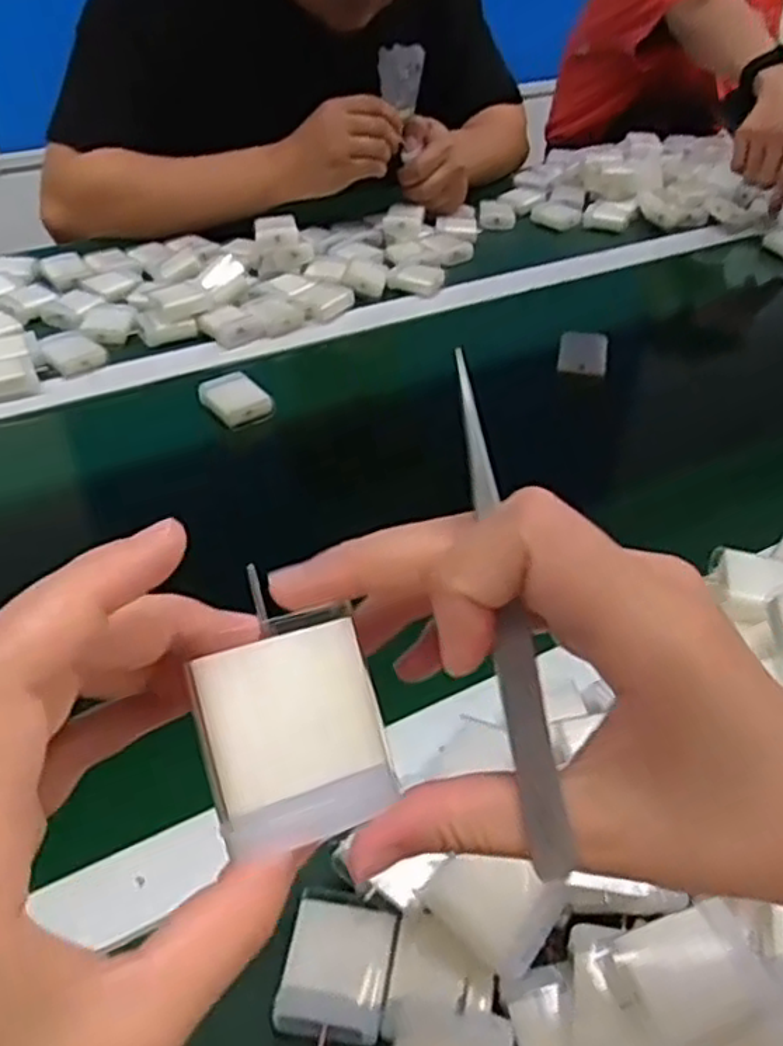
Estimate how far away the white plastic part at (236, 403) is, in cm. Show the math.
Edges: (207, 410), (265, 391)
Actual span across the view ≈ 4.9 cm
Span in the image = √((265 - 207)² + (410 - 391)²) = 61 px
Focal length ≈ 830 px
Distance = focal length × actual span / span in the image = 830 × 4.9 / 61 = 66.7 cm
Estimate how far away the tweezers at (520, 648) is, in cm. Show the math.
Edges: (457, 346), (561, 881)
Actual span across the view ≈ 12.1 cm
Span in the image = √((561 - 457)² + (881 - 346)²) = 545 px
Distance = focal length × actual span / span in the image = 830 × 12.1 / 545 = 18.4 cm
